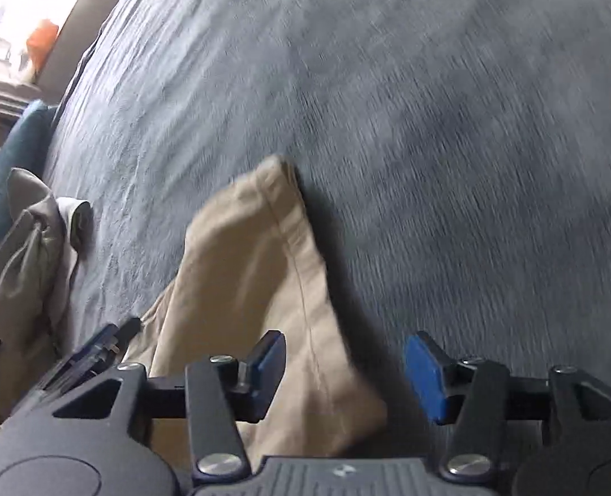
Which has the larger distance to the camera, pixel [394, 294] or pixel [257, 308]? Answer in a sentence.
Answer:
Pixel [257, 308] sits farther back.
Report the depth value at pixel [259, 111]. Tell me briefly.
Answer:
Close to 28.7 cm.
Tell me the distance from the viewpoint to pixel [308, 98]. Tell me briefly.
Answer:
Roughly 24.9 cm.
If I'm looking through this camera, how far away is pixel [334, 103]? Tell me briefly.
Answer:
Somewhere near 23.0 cm.
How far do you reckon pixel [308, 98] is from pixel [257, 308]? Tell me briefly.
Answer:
Roughly 13.0 cm in a straight line.
